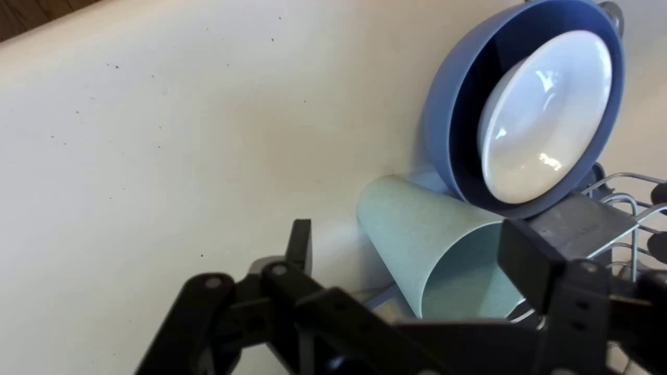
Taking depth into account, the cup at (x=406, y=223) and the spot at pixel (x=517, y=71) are 11.8 cm apart.
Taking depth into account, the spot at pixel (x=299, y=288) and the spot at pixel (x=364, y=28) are 22.1 cm apart.
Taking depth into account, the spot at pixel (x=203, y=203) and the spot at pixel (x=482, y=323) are 23.0 cm apart.
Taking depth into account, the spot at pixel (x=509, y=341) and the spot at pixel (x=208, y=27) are 23.4 cm apart.
